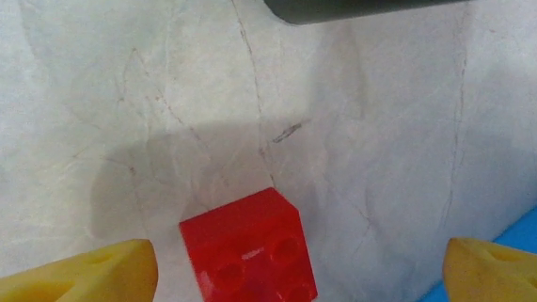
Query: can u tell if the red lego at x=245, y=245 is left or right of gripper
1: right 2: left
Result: 2
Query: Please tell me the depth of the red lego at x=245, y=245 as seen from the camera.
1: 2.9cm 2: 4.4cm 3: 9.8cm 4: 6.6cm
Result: 3
